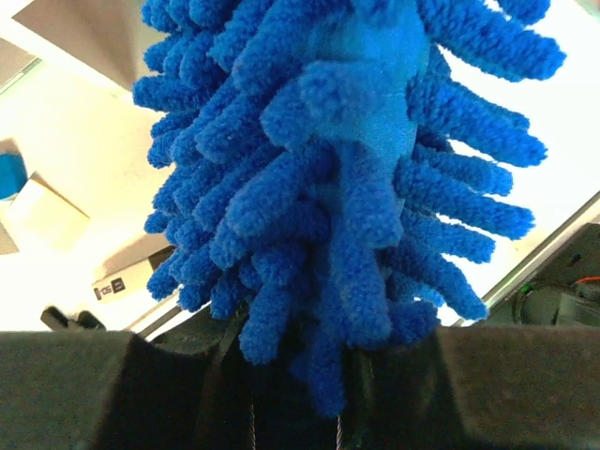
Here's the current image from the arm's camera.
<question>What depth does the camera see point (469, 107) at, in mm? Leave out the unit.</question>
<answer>68</answer>
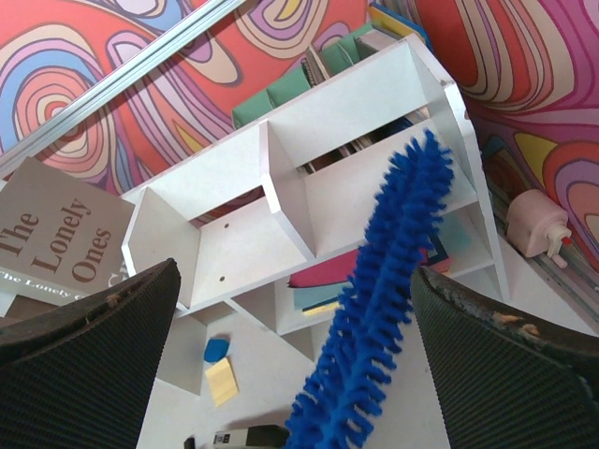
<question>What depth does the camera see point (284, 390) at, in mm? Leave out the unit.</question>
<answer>623</answer>
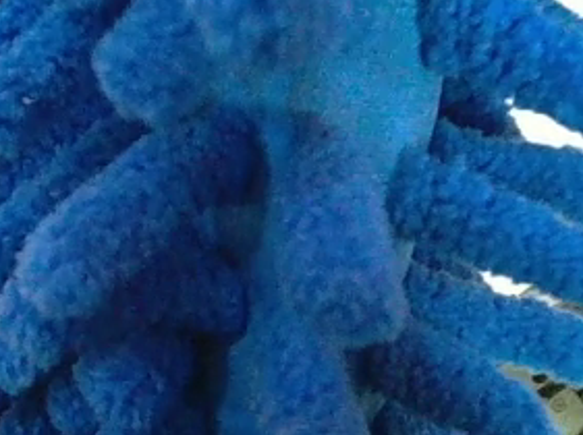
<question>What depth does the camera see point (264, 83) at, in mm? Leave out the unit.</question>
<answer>71</answer>
